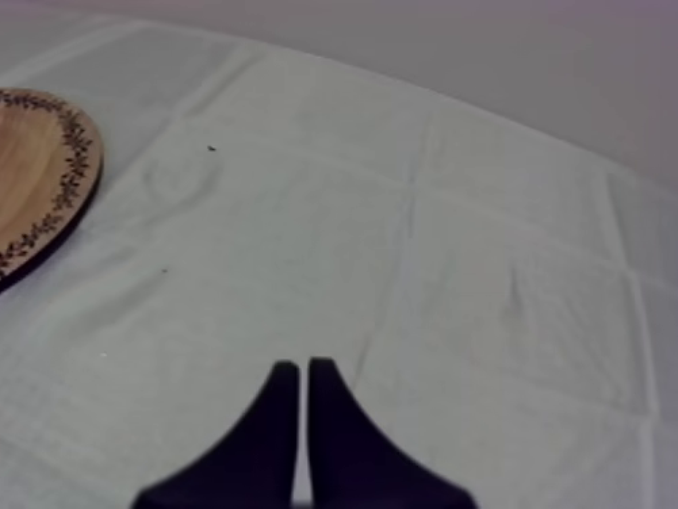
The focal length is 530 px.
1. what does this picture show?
a creased, pale cloth spread out flat, with part of a round wooden board at the left and two dark gripper fingers at the bottom.
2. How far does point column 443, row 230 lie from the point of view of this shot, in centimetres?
I'd say 41.4 cm.
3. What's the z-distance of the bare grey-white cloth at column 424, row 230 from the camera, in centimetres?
40.8 cm from the camera.
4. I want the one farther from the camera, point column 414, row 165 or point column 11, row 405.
Point column 414, row 165, it's more distant.
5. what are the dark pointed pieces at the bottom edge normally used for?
gripping and picking things up
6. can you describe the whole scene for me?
a pale grey-white cloth with fold lines covers most of the view, and it's mostly bare apart from a few tiny specks. part of a round wooden piece with a dark leafy pattern around its rim sits at the left edge. two dark gripper fingers point in from the bottom, and there's a plain greyish area beyond the cloth at the top.
